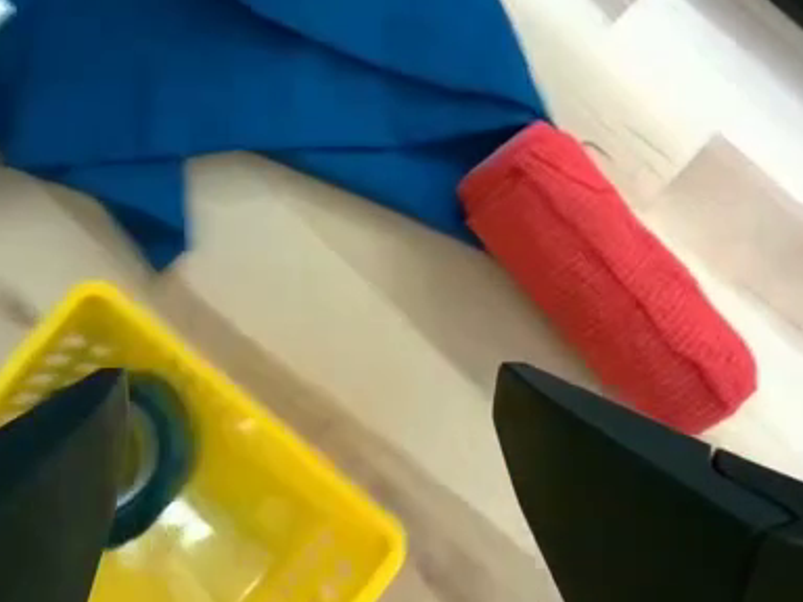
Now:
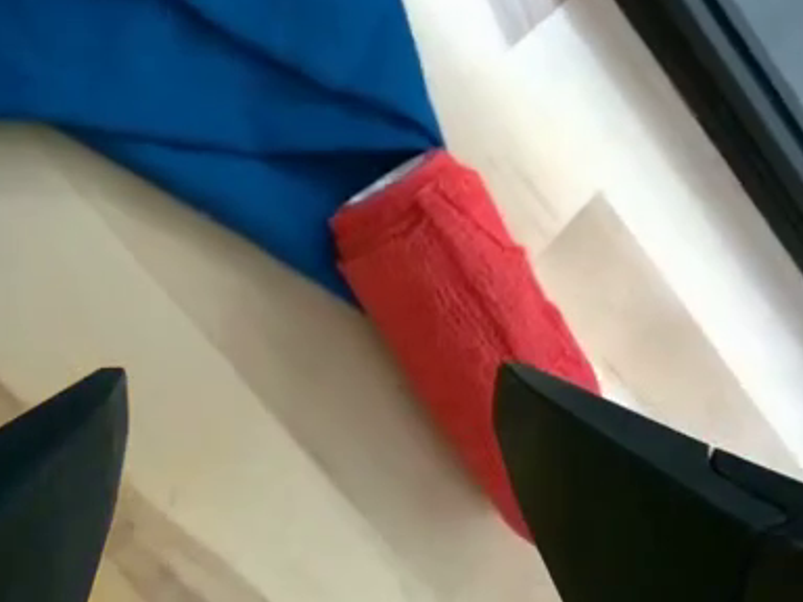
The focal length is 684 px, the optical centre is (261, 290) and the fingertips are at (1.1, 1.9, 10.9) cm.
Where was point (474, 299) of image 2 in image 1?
[574, 235]
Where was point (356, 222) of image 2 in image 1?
[474, 187]
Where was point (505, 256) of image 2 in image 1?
[598, 197]
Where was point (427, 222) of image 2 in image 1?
[526, 179]
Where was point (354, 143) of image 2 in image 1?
[470, 127]
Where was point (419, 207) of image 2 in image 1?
[518, 169]
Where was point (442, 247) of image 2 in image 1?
[541, 197]
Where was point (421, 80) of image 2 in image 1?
[525, 68]
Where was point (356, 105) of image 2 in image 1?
[470, 98]
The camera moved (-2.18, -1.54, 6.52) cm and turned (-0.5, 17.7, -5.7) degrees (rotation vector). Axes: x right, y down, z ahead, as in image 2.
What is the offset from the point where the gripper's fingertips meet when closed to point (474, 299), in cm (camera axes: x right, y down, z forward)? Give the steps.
Same point in image 1: (574, 235)
Lens distortion: small
With the camera's turn undone = (574, 235) rotated by (0.5, -17.7, 5.7) degrees = (348, 253)
Shift in x = 348 − 474 = -126 px
Pixels from centre = 348 − 261 = 87 px
Depth = (focal length × move right − pixels from centre × move ahead) ÷ shift = (684 × (-2.18) − 87 × 6.52) ÷ (-126) = (-1491.12 − 567.24) ÷ (-126) = -2058.36 ÷ (-126) = 16.3 cm
Right of the camera = (x − centre x) × depth ÷ focal length = (474 − 261) × 16.3 ÷ 684 = 5.1 cm
Down from the camera = (y − centre y) × depth ÷ focal length = (299 − 290) × 16.3 ÷ 684 = 0.2 cm
From the fingertips = (right, down, depth) − fingertips = (5.1, 0.2, 16.3) − (1.1, 1.9, 10.9) = (4.0, -1.7, 5.4) cm
Between the fingers? no
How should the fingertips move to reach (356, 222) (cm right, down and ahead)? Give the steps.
Same point in image 1: (474, 187)
Lens distortion: small
With the camera's turn undone = (474, 187) rotated by (0.5, -17.7, 5.7) degrees = (266, 196)
Shift in x = 266 − 356 = -90 px
Pixels from centre = 266 − 261 = 5 px
Depth = (focal length × move right − pixels from centre × move ahead) ÷ shift = (684 × (-2.18) − 5 × 6.52) ÷ (-90) = (-1491.12 − 32.6) ÷ (-90) = -1523.72 ÷ (-90) = 16.9 cm
Right of the camera = (x − centre x) × depth ÷ focal length = (356 − 261) × 16.9 ÷ 684 = 2.3 cm
Down from the camera = (y − centre y) × depth ÷ focal length = (222 − 290) × 16.9 ÷ 684 = -1.7 cm
From the fingertips = (right, down, depth) − fingertips = (2.3, -1.7, 16.9) − (1.1, 1.9, 10.9) = (1.2, -3.6, 6.0) cm
Between the fingers? no
